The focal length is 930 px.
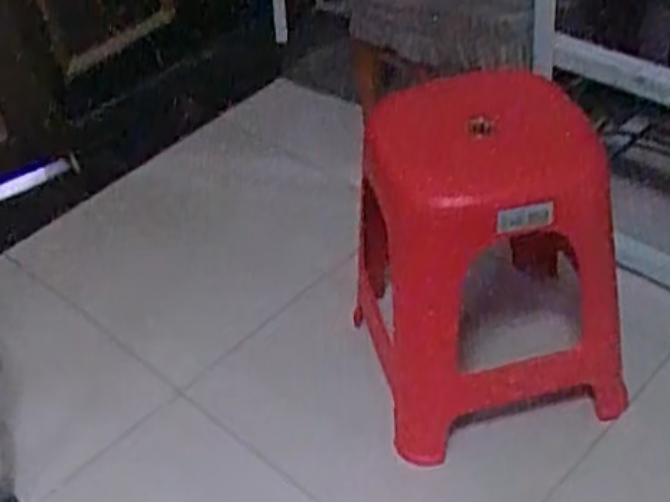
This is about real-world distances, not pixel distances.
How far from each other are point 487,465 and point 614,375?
0.883 ft

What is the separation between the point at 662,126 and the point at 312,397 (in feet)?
3.566

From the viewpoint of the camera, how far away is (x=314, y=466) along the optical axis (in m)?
1.694

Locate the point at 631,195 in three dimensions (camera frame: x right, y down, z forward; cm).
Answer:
(68.2, -12.8, 213.7)

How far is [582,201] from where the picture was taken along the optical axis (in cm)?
136.8

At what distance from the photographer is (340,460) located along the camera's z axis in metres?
1.701

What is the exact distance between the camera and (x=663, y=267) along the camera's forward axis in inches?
75.27

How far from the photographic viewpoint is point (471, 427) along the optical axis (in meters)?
1.602

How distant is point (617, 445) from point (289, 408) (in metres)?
0.629

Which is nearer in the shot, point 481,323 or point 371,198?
point 481,323

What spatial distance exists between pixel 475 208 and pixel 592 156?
0.184 m

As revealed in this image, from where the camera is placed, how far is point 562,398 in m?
1.576

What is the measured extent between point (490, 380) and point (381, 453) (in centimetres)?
26.3

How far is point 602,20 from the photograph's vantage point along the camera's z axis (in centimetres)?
189.6

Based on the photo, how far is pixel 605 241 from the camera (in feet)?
4.687

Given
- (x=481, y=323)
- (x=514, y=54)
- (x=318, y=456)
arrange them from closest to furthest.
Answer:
(x=481, y=323) → (x=318, y=456) → (x=514, y=54)

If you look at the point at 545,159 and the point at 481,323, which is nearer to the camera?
the point at 545,159

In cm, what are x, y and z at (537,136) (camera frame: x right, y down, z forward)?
(29.0, -16.4, 132.8)

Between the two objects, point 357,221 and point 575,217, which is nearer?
point 575,217

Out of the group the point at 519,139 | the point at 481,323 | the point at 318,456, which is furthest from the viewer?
the point at 318,456

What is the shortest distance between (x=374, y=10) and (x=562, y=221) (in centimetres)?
149.8

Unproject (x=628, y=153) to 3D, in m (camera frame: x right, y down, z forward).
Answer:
(0.701, -0.233, 2.220)

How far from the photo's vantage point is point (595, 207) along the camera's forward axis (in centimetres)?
139.0
